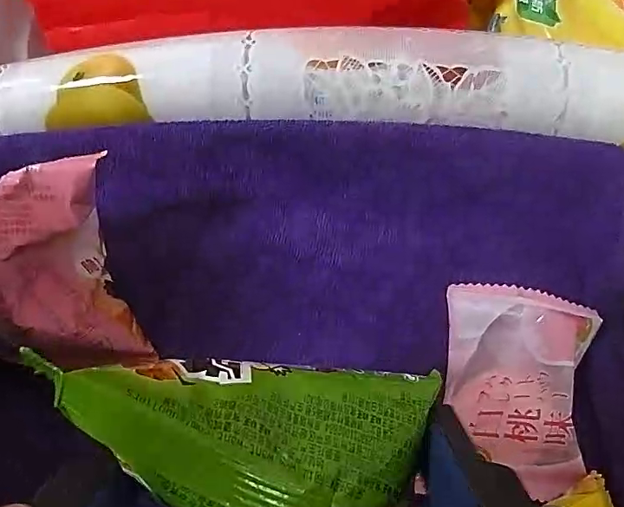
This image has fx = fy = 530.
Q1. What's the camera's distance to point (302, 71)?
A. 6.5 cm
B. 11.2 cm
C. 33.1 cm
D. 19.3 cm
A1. D. 19.3 cm

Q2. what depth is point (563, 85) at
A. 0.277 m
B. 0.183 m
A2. B. 0.183 m

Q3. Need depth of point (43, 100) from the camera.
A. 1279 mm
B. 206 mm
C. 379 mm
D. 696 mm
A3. B. 206 mm

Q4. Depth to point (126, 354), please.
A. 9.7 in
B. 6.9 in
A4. B. 6.9 in

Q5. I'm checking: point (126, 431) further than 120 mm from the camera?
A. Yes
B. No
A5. B. No

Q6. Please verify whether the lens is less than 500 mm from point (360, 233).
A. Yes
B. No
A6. A. Yes

